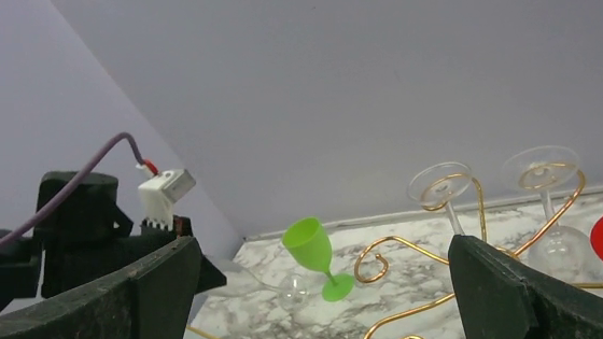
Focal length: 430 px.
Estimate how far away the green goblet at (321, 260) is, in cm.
89.4
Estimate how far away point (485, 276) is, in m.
0.115
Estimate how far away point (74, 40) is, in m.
0.953
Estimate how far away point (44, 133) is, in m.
0.867
